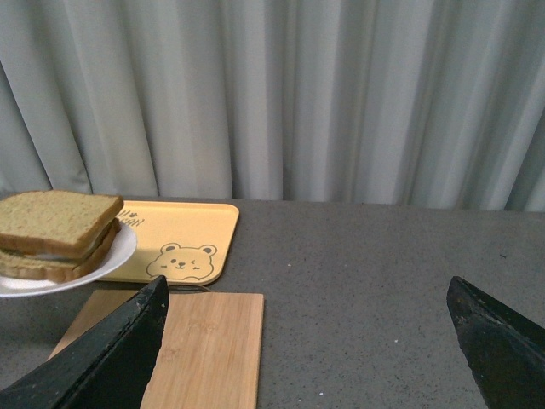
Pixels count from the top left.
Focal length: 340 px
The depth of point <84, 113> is 25.8 in.
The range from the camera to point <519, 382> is 2.9 in.
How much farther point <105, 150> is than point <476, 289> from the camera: 22.9 in.
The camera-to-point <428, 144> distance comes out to 26.8 in.
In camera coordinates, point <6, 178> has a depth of 28.9 in.
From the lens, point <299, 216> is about 26.3 in away.
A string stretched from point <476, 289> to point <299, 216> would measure 22.7 in.
